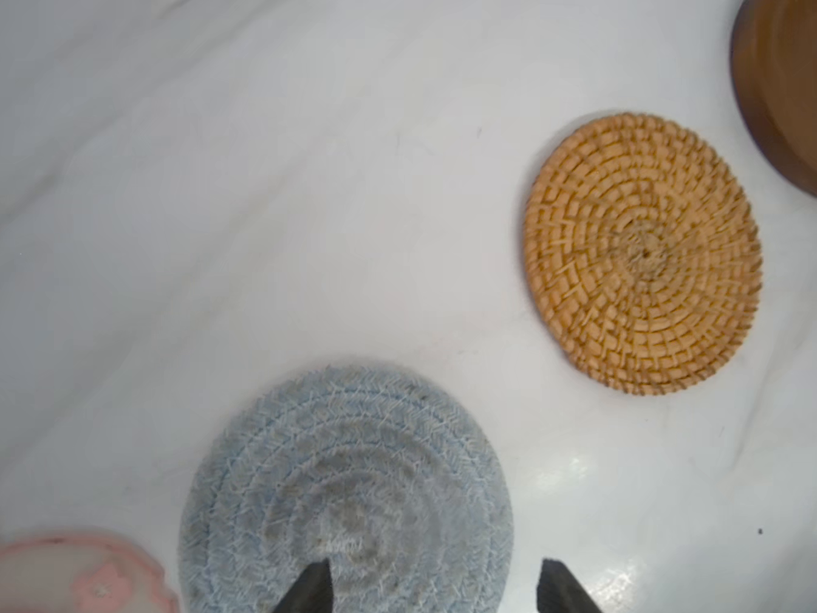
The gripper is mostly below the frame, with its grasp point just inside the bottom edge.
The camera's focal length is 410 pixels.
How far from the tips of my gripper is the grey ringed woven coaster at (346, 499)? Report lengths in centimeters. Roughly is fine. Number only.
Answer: 5
